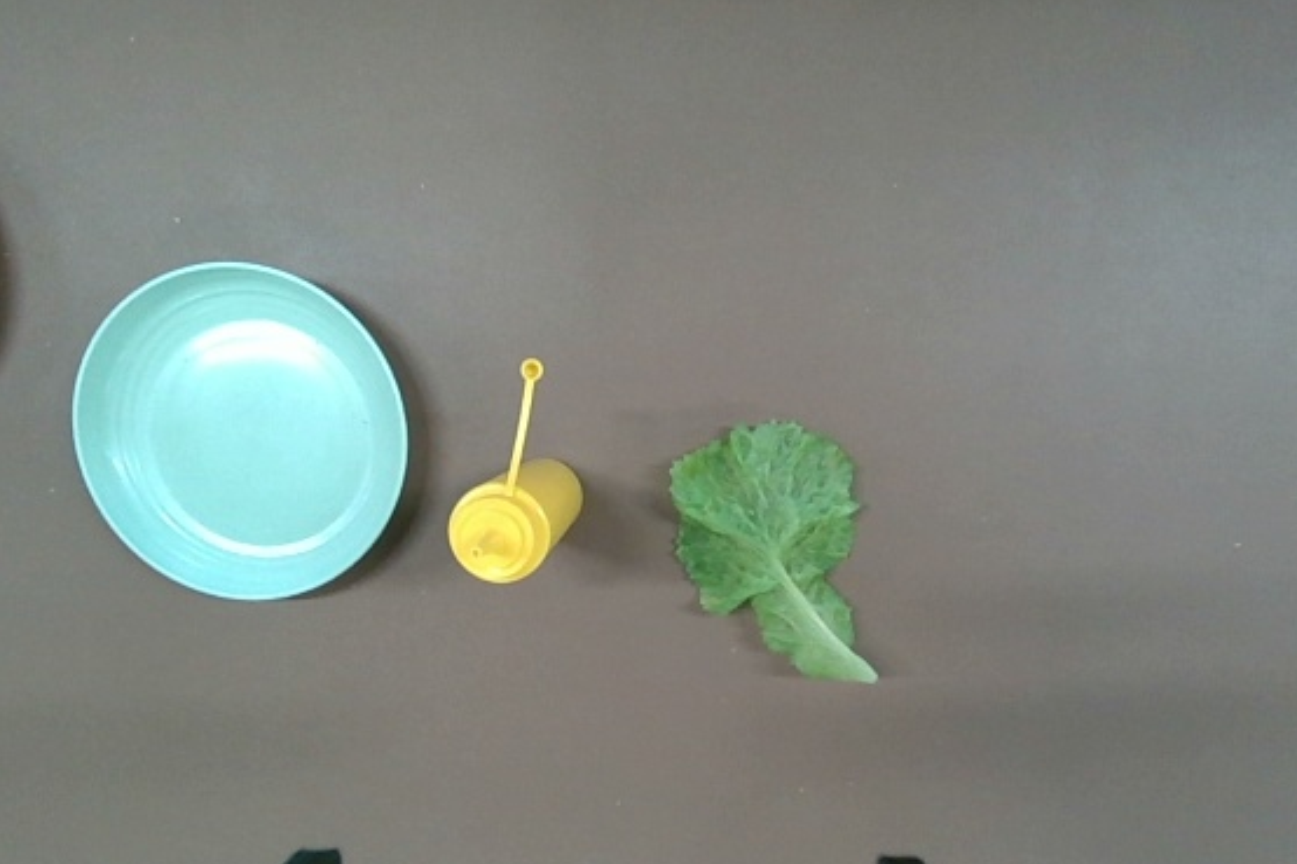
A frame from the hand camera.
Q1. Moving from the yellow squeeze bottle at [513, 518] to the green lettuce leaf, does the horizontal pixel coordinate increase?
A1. yes

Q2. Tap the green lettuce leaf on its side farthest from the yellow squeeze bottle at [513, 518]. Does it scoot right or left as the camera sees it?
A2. left

